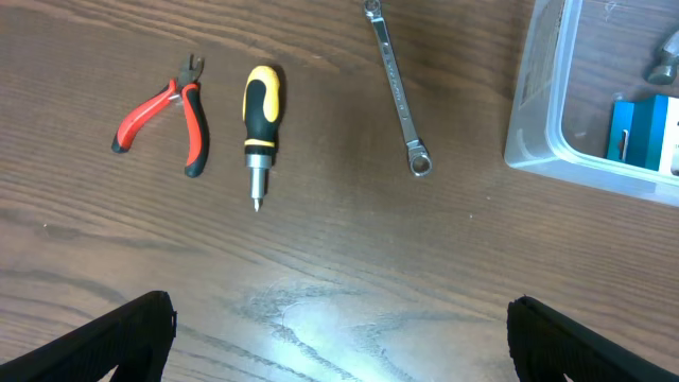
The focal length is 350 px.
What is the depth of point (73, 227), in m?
0.305
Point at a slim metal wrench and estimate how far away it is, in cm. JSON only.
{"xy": [420, 163], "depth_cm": 29.4}
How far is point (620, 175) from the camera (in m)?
0.201
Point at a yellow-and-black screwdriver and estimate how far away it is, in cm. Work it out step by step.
Position in the image: (260, 100)
Edge pixels: (261, 66), (261, 204)
Apparent size = 204 - 66 = 138 px
Physical size: about 11.5 cm
Depth = focal length * physical size / apparent size = 350 * 11.5 / 138 = 29.2 cm
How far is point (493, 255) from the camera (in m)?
0.286
